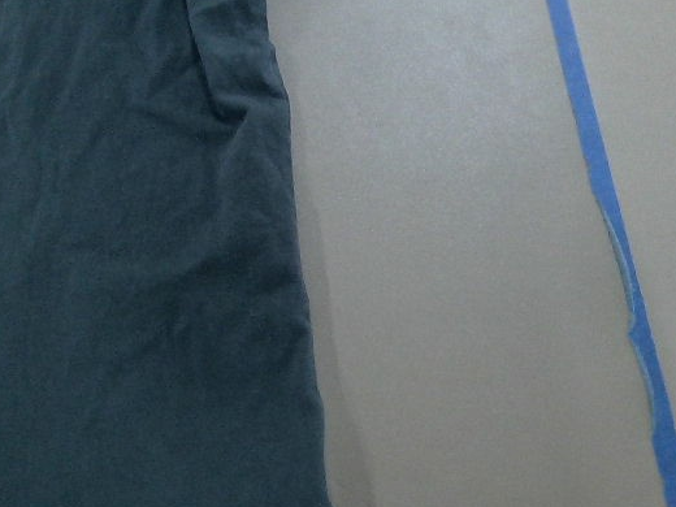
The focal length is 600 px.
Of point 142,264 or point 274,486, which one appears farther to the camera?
point 142,264

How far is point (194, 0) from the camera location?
30.8 cm

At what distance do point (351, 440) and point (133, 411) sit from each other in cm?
9.5

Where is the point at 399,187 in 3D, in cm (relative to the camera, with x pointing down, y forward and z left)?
(-3.0, 27.7, -2.8)

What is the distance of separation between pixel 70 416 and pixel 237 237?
0.107 m

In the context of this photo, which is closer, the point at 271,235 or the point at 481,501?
the point at 481,501

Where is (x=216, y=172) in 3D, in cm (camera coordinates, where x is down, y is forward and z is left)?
(-3.9, 28.5, 5.8)

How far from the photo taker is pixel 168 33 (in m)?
0.315

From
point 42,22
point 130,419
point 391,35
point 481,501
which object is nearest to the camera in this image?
point 481,501

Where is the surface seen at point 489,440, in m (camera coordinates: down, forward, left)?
(0.074, 0.240, -0.060)

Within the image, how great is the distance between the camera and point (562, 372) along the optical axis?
245 millimetres

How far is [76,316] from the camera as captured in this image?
0.274 meters

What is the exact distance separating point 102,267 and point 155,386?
6.4 centimetres

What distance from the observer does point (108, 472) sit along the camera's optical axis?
0.250 meters

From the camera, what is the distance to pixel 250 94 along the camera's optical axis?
0.293 meters

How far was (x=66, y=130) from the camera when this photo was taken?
30.5 cm

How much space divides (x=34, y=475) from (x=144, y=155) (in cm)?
15.4

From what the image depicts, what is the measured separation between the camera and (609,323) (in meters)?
0.249

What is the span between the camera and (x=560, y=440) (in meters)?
0.238

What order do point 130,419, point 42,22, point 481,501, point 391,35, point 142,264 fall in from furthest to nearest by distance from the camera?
point 42,22 > point 391,35 > point 142,264 > point 130,419 > point 481,501

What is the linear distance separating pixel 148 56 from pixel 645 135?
24.4cm

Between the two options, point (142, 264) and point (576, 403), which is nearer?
point (576, 403)

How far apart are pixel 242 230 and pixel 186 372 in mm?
67
